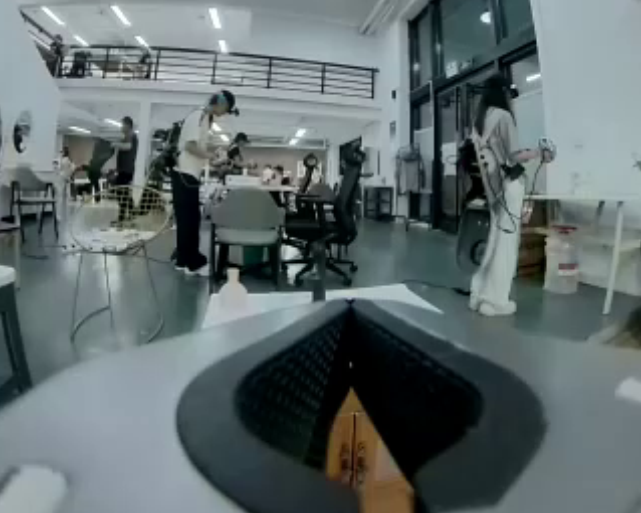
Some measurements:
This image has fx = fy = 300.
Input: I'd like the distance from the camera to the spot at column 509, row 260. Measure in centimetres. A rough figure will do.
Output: 176 centimetres.
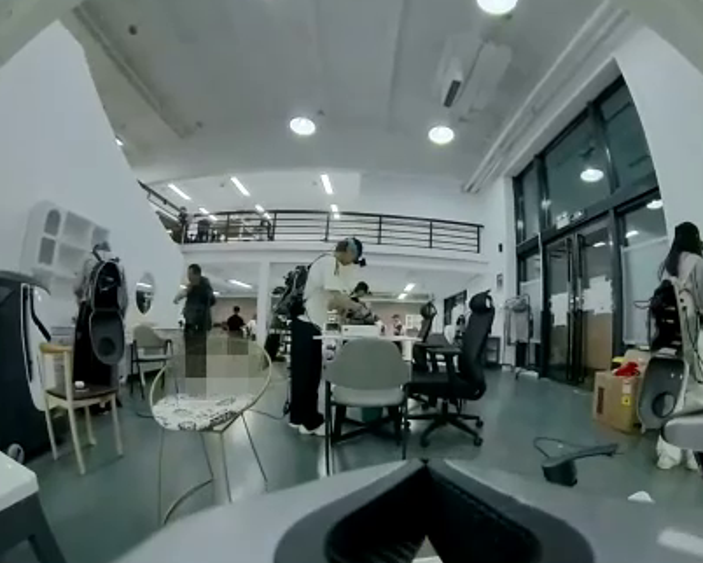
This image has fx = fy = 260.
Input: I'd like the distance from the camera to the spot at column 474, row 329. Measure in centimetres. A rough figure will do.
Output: 182 centimetres.
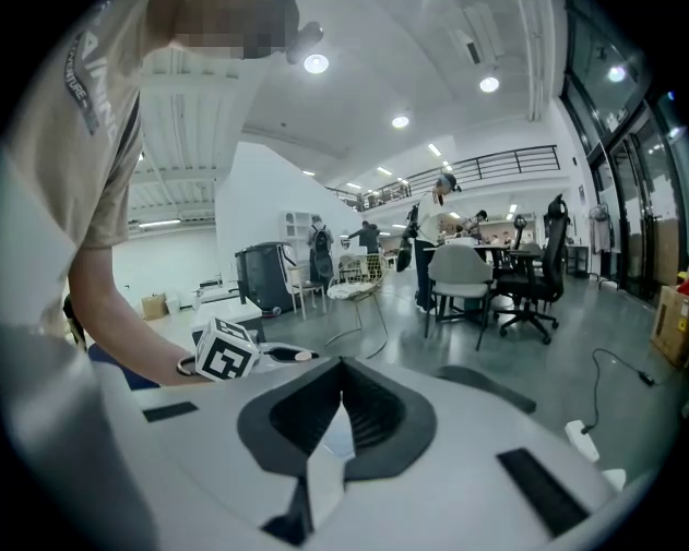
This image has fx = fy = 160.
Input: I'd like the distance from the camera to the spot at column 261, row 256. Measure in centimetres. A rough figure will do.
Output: 205 centimetres.
